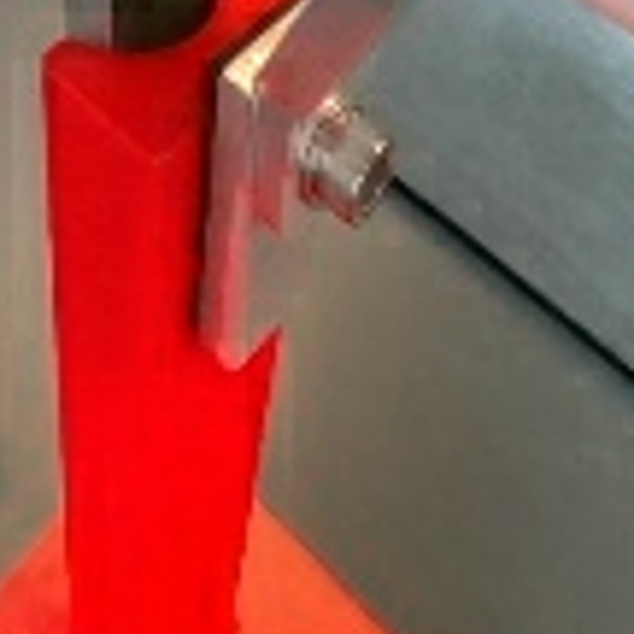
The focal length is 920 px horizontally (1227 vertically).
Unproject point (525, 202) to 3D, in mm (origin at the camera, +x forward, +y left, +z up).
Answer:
(388, -80, 33)

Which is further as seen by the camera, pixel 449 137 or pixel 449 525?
pixel 449 137

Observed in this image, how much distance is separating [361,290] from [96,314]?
0.240 meters

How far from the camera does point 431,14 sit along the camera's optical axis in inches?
15.75

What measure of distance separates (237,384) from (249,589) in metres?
0.097

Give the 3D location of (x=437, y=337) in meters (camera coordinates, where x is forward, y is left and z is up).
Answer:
(0.373, -0.045, -0.007)

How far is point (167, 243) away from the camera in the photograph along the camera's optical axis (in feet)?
0.438

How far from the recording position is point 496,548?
33.2cm

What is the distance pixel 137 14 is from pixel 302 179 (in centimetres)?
3.0

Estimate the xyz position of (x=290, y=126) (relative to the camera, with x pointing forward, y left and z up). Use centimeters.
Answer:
(12.0, 0.4, 1.8)

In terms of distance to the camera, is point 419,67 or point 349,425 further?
point 419,67

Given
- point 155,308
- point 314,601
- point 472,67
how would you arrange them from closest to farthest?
point 155,308 < point 314,601 < point 472,67

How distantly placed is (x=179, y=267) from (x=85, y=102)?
23 millimetres

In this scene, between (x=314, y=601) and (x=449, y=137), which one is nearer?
(x=314, y=601)

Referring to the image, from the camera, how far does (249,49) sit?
0.418 ft

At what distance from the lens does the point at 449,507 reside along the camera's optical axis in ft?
1.105

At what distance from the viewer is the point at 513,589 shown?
32.5 centimetres

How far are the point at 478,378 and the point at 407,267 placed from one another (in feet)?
0.152

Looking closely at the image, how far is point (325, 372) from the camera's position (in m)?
0.357

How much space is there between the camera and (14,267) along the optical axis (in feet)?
1.179

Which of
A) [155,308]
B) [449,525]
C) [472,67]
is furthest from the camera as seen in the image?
[472,67]

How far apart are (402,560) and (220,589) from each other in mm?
126

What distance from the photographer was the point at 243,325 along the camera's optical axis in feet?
0.463
